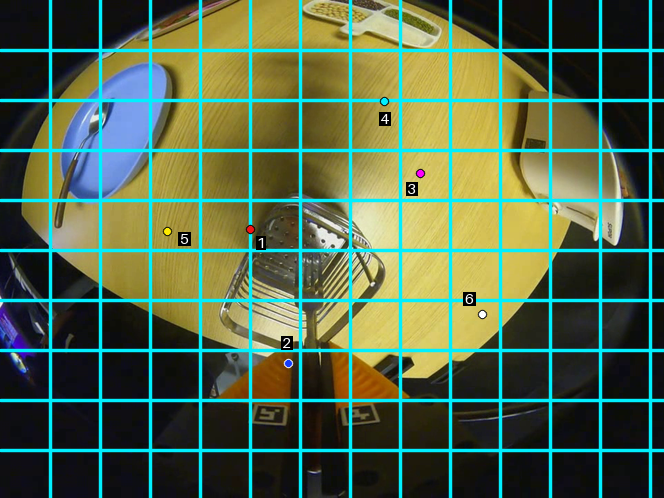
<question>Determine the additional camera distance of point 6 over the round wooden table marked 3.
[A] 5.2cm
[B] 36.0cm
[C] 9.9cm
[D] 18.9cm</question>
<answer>C</answer>
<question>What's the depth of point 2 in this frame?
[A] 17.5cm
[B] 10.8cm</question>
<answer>B</answer>
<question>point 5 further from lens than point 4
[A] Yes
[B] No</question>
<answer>A</answer>
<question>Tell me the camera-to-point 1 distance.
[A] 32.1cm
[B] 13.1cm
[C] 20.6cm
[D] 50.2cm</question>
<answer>C</answer>
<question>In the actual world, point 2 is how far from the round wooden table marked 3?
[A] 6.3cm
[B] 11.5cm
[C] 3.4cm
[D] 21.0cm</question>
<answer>D</answer>
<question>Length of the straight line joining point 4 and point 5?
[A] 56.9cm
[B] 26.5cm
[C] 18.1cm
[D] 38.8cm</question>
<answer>B</answer>
